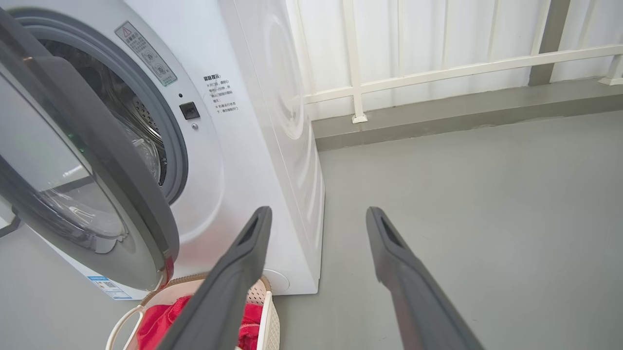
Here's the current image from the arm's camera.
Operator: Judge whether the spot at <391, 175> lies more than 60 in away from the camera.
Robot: no
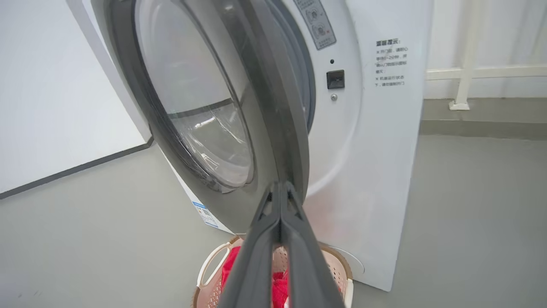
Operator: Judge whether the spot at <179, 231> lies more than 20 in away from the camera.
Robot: yes
